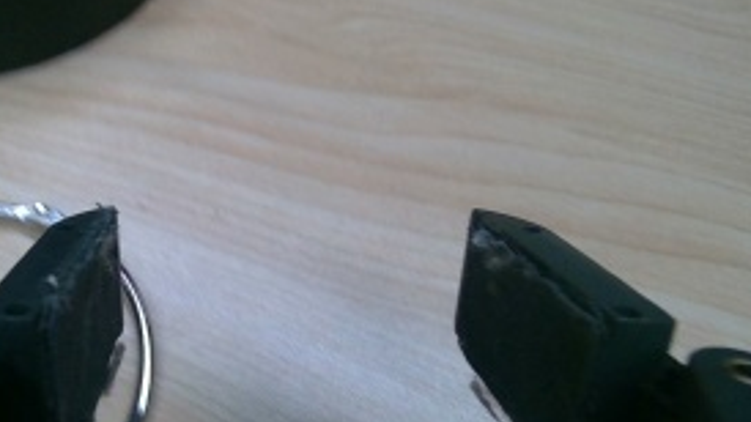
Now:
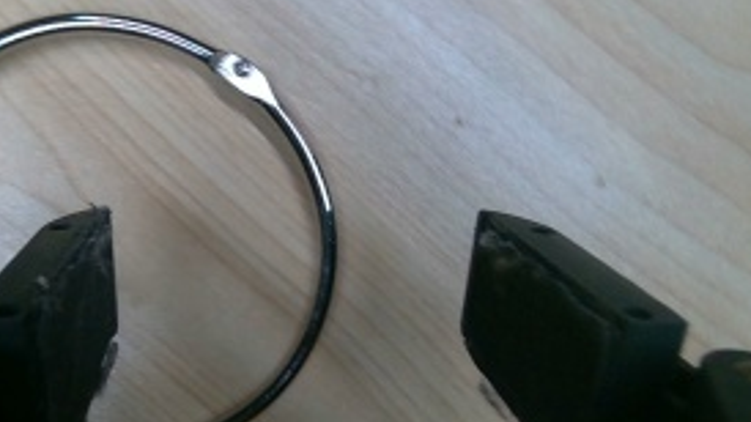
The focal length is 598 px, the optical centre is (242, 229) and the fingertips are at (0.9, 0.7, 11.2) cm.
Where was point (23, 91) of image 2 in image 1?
out of view
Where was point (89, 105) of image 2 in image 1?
out of view
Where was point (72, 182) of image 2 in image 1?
out of view
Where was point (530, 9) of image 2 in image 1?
[289, 151]
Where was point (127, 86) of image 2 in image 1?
out of view
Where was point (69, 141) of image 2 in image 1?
out of view
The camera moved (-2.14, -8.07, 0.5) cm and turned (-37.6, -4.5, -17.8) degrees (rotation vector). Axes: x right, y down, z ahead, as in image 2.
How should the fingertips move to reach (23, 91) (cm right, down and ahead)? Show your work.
In image 1: out of view, so can't triangulate
Estimated depth: about 11.9 cm
Right of the camera = (x - centre x) * depth / focal length = (23 - 242) * 11.9 / 598 = -4.4 cm
Down from the camera = (y - centre y) * depth / focal length = (91 - 229) * 11.9 / 598 = -2.7 cm
Offset = (right, down, depth) - fingertips = (-4.4, -2.7, 11.9) - (0.9, 0.7, 11.2) = (-5.3, -3.4, 0.7) cm
Would closing now pinch that exact spot? no
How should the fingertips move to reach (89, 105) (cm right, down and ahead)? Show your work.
In image 1: out of view, so can't triangulate
Estimated depth: about 12.0 cm
Right of the camera = (x - centre x) * depth / focal length = (89 - 242) * 12.0 / 598 = -3.1 cm
Down from the camera = (y - centre y) * depth / focal length = (105 - 229) * 12.0 / 598 = -2.5 cm
Offset = (right, down, depth) - fingertips = (-3.1, -2.5, 12.0) - (0.9, 0.7, 11.2) = (-4.0, -3.2, 0.8) cm
Would closing now pinch that exact spot? no
